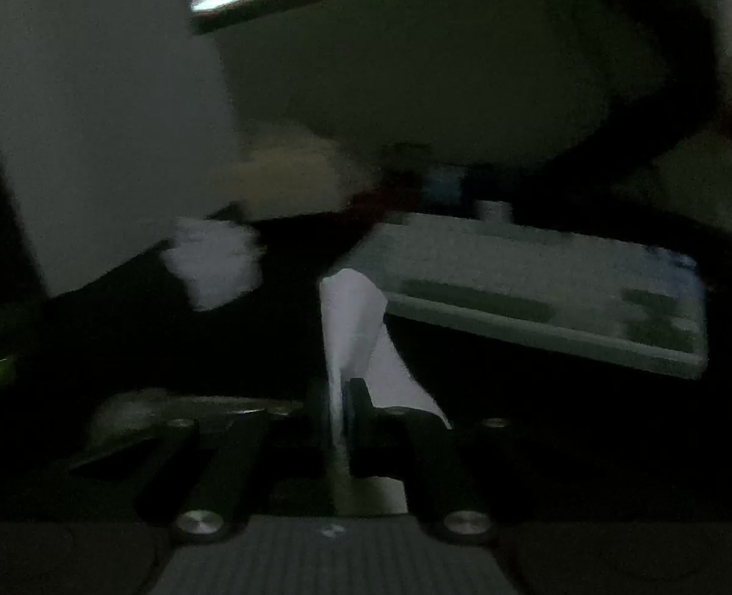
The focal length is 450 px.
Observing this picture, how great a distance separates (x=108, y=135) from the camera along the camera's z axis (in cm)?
90.4

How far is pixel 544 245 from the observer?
383 mm

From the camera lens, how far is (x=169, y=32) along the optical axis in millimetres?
690

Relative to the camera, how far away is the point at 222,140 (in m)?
0.770

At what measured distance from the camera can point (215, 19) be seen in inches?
13.58

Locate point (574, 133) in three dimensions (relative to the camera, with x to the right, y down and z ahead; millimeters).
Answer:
(251, -190, 474)

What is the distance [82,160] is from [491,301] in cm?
108.2

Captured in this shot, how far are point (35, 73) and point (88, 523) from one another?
1.211 metres

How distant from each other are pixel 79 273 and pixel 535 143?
3.746 ft

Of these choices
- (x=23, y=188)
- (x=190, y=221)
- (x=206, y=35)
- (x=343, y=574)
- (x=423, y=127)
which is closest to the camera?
(x=343, y=574)

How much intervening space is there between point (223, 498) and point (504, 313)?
0.294m

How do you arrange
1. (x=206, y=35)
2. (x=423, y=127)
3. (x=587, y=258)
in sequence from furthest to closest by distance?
(x=206, y=35) > (x=423, y=127) > (x=587, y=258)

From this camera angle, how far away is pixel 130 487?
0.192 ft

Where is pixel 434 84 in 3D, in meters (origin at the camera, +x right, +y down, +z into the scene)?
(0.091, -0.272, 0.537)

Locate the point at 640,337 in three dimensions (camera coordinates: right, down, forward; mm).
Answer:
(195, 30, 279)

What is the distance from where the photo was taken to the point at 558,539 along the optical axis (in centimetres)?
5.2

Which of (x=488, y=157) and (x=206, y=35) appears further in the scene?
(x=206, y=35)

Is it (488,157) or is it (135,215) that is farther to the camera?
(135,215)

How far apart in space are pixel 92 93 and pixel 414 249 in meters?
0.930

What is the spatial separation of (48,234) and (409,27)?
3.367 feet

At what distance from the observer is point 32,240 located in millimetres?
955

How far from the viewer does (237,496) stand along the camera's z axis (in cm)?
6.1

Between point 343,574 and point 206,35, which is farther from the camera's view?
point 206,35
